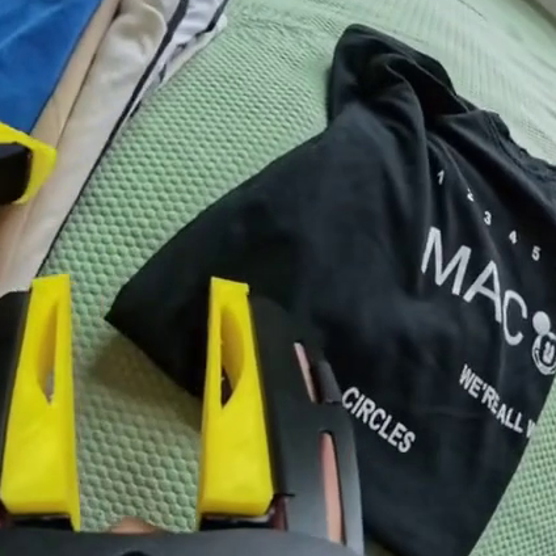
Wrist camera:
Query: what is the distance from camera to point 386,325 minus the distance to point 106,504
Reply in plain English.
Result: With point 106,504 set to zero depth, point 386,325 sits at 8.0 centimeters.
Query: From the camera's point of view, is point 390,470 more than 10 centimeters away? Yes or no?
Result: Yes.
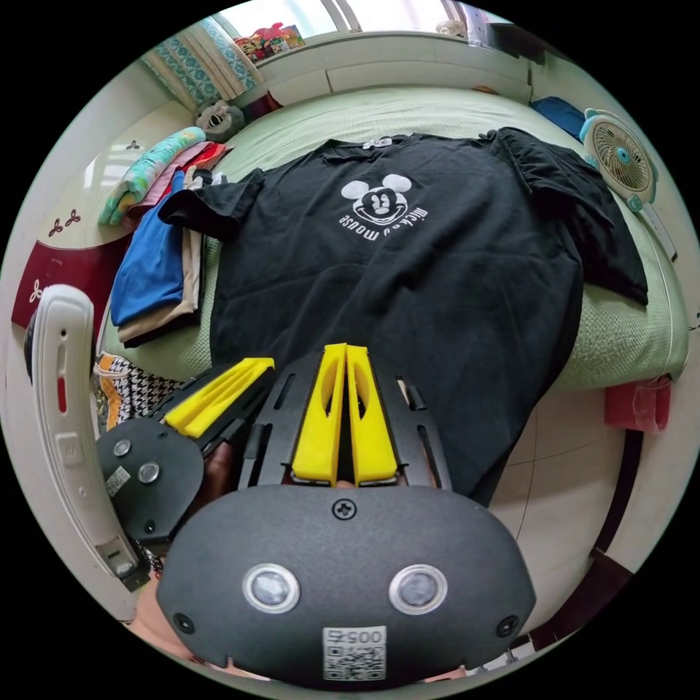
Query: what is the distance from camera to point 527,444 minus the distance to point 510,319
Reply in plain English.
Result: With point 510,319 set to zero depth, point 527,444 sits at 34.5 centimeters.
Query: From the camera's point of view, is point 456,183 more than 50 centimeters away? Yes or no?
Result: No.
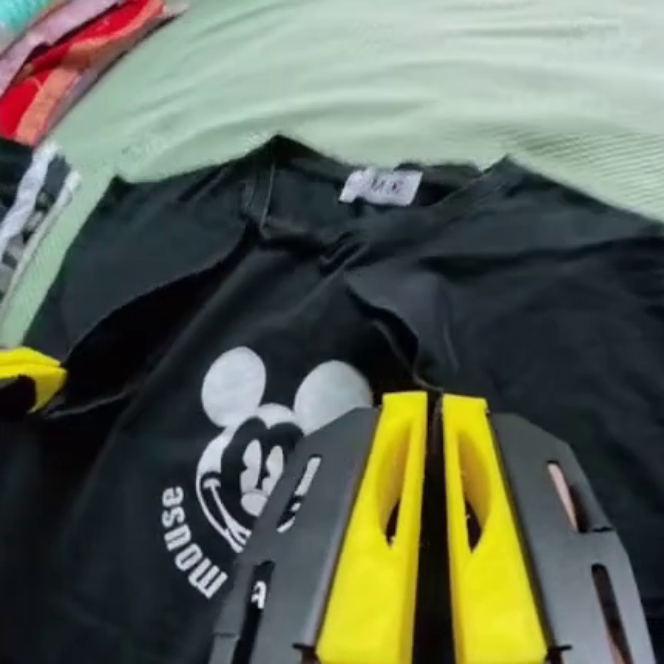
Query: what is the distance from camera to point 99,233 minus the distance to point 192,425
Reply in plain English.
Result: With point 192,425 set to zero depth, point 99,233 sits at 11.9 centimeters.
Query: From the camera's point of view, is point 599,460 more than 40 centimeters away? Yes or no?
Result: No.
